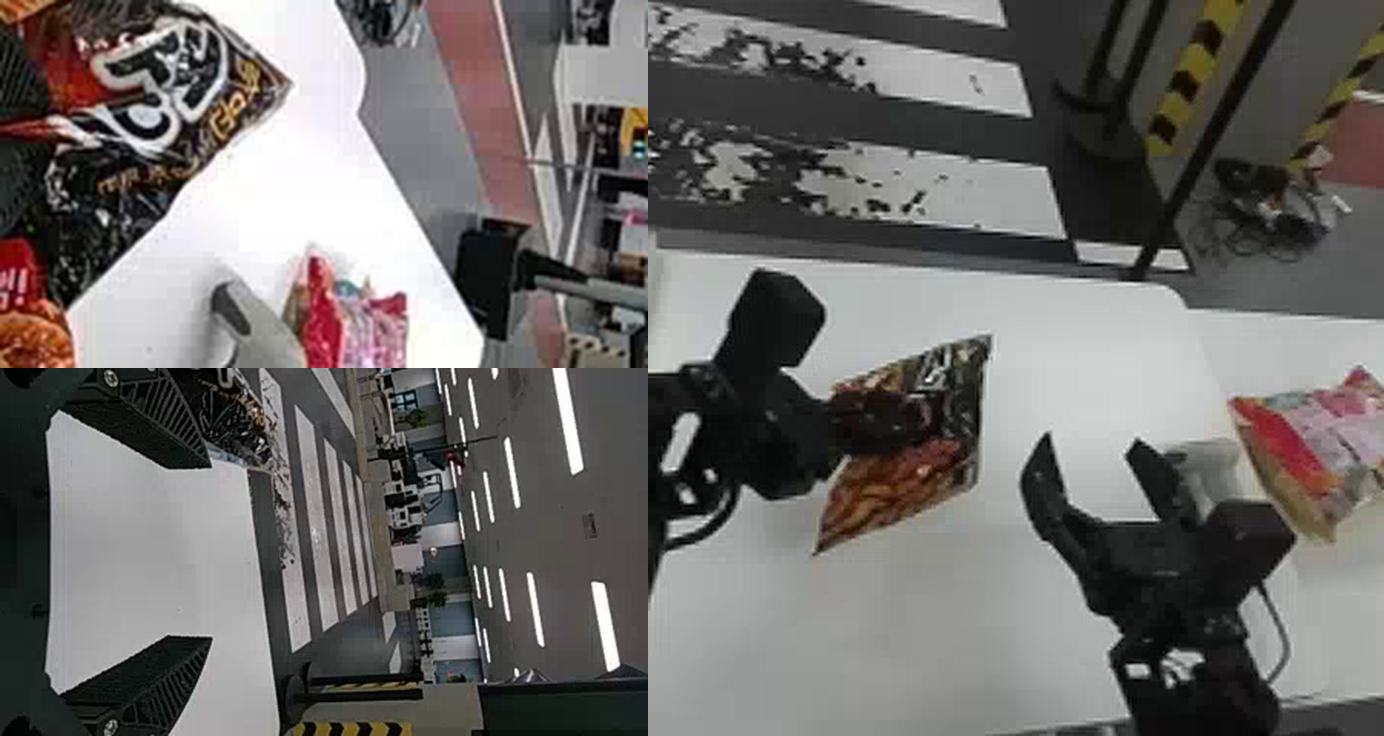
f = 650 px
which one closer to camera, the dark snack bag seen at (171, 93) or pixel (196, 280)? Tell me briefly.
That would be the dark snack bag seen at (171, 93).
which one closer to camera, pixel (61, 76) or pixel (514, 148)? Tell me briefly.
That would be pixel (61, 76).
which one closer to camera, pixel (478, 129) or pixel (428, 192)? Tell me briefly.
That would be pixel (428, 192).
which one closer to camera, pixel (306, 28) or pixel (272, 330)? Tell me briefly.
That would be pixel (272, 330).
